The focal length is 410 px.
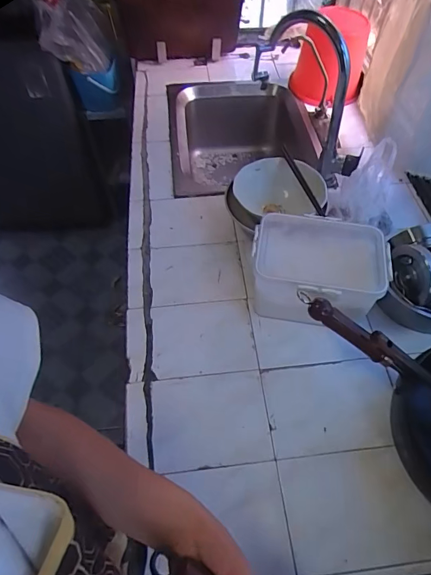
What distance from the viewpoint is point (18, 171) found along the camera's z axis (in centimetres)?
168.4

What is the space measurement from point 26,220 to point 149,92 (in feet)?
2.858

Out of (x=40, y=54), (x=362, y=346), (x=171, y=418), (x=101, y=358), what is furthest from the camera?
(x=101, y=358)

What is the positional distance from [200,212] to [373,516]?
25.52 inches

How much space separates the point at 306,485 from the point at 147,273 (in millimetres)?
475

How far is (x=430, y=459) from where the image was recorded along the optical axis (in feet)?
2.064

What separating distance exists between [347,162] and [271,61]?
54.9cm

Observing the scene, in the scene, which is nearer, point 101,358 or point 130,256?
point 130,256

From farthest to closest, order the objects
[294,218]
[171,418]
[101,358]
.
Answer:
[101,358]
[294,218]
[171,418]

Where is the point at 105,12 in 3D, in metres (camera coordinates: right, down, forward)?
(-0.338, -0.839, 1.223)

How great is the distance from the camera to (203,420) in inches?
26.06

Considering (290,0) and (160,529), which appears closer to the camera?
(160,529)

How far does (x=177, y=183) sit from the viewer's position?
97.3 cm

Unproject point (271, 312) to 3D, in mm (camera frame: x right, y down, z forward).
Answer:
(107, 46, 769)

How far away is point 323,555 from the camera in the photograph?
564 mm

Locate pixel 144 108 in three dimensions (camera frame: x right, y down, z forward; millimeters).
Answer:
(-202, -511, 1149)

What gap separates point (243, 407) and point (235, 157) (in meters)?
0.899

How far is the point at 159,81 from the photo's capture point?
4.026 ft

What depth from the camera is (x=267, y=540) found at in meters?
0.572

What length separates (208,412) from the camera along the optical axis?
26.35 inches

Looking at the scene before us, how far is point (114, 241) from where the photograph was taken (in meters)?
1.688

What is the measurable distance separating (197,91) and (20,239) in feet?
3.378

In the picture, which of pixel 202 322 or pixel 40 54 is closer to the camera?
pixel 202 322
